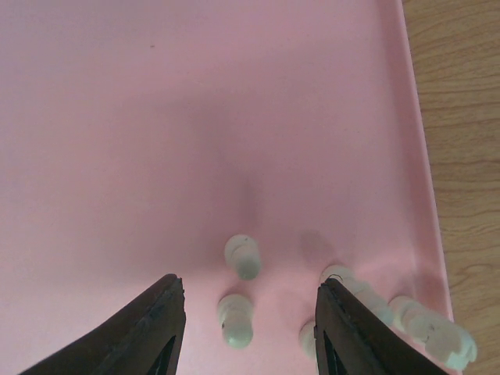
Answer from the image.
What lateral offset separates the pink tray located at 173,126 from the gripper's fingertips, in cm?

3.6 left

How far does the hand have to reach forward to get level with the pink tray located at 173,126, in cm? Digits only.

6.2

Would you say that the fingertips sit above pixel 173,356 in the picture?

yes

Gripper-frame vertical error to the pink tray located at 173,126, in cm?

3.7 up

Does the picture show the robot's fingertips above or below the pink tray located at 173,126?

below

